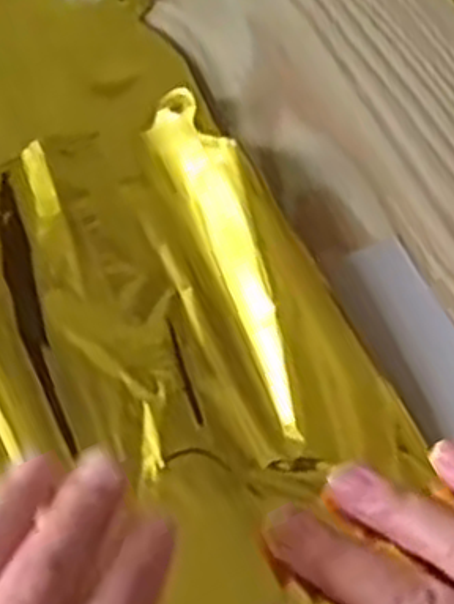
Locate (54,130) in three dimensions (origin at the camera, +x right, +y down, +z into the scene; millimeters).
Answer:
(-65, -64, 381)

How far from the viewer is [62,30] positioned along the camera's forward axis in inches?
15.89

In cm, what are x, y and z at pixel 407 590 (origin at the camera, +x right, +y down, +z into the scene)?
(5.0, 8.1, 29.8)

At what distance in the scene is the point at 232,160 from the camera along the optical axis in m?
0.370

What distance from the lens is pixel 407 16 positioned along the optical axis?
41.9 centimetres

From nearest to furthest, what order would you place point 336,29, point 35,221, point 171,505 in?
1. point 171,505
2. point 35,221
3. point 336,29

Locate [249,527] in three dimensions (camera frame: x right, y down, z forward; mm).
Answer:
(7, 70, 324)

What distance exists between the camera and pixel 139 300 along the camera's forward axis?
0.353 meters

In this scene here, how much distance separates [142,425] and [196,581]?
0.168ft

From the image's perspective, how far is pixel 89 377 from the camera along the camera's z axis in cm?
33.7

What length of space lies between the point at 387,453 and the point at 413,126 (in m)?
0.131

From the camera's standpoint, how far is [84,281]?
1.161 feet

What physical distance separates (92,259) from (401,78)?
0.143m

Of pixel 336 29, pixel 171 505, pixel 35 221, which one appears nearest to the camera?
pixel 171 505

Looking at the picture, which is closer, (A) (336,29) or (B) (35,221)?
(B) (35,221)

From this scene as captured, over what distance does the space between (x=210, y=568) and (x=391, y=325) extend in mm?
104

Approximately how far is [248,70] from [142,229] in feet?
0.271

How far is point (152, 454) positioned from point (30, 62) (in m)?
0.166

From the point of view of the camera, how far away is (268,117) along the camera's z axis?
39.3 centimetres

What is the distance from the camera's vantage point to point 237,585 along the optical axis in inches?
12.47

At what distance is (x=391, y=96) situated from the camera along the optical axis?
40.1 centimetres

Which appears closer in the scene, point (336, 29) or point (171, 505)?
point (171, 505)
